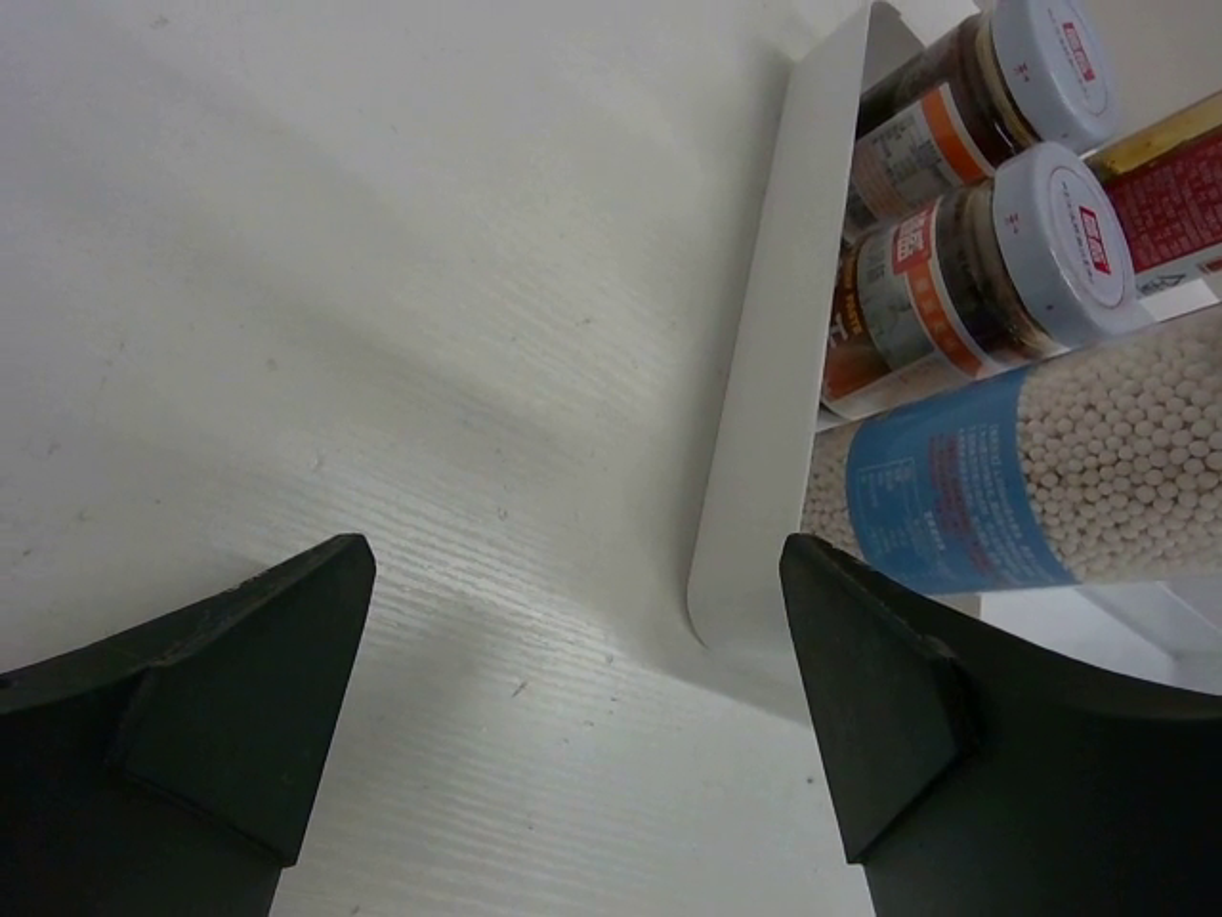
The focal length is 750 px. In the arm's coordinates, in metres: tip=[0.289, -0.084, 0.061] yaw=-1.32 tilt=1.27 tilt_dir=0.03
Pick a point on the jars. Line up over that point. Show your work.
Jars: pixel (982, 270)
Where the gripper would land: (465, 585)
Offset right in the image ≈ 0.116 m
Offset up in the image ≈ 0.089 m
Image right, in the arm's axes = (cos(yaw), sin(yaw)) = (cos(-1.32), sin(-1.32)) = (0.248, -0.969)
Image up, in the arm's axes = (-sin(yaw), cos(yaw)) = (0.969, 0.248)
Move = offset right × image right + offset up × image up = 0.116 × (0.248, -0.969) + 0.089 × (0.969, 0.248) = (0.115, -0.090) m
Goal = tip + move = (0.289, -0.084) + (0.115, -0.090) = (0.404, -0.174) m
Distance to move = √(0.115² + (-0.090)²) = 0.146 m
Lined up before the move (within 0.02 m)? 0.146 ≥ 0.02, so no
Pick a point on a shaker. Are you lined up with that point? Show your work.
Shaker: pixel (1032, 476)
Where the gripper would land: (465, 585)
Offset right in the image ≈ 0.098 m
Offset up in the image ≈ 0.021 m
Image right, in the arm's axes = (cos(yaw), sin(yaw)) = (cos(-1.32), sin(-1.32)) = (0.248, -0.969)
Image up, in the arm's axes = (-sin(yaw), cos(yaw)) = (0.969, 0.248)
Move = offset right × image right + offset up × image up = 0.098 × (0.248, -0.969) + 0.021 × (0.969, 0.248) = (0.045, -0.090) m
Goal = tip + move = (0.289, -0.084) + (0.045, -0.090) = (0.334, -0.174) m
Distance to move = √(0.045² + (-0.090)²) = 0.101 m
Lined up (within 0.02 m)? 0.101 ≥ 0.02, so no
